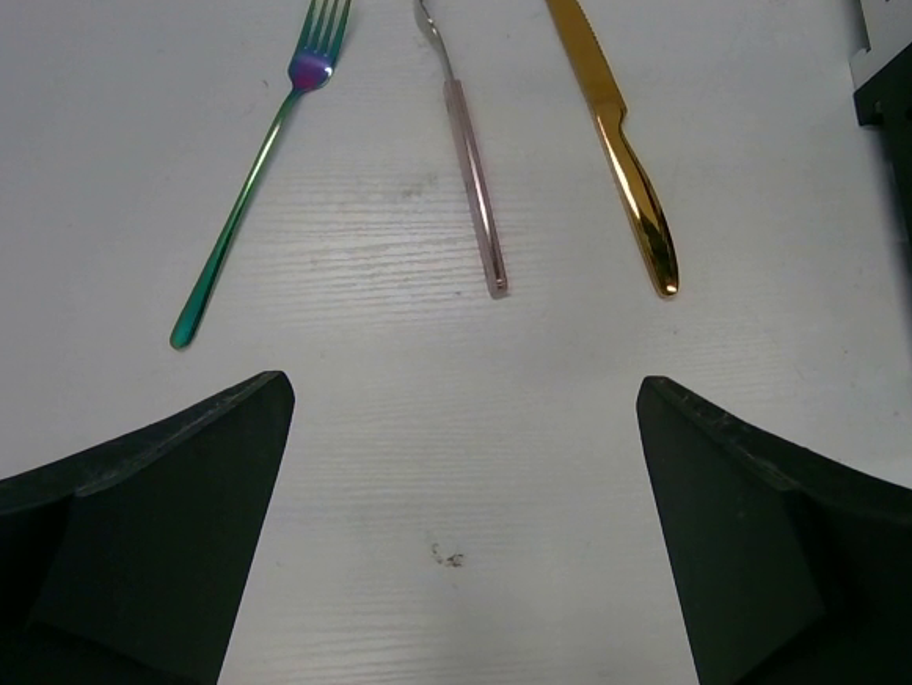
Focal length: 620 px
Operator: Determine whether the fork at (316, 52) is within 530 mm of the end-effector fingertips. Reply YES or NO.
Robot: YES
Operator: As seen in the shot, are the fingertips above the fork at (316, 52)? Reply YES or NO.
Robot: NO.
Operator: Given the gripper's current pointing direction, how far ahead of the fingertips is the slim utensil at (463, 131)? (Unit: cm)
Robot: The slim utensil at (463, 131): 20.0 cm.
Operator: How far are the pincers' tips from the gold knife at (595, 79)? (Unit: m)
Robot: The gap is 0.242 m.
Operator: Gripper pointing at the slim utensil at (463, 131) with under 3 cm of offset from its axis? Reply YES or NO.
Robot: NO
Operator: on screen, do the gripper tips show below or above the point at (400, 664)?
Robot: In the picture, the gripper tips are above the point at (400, 664).
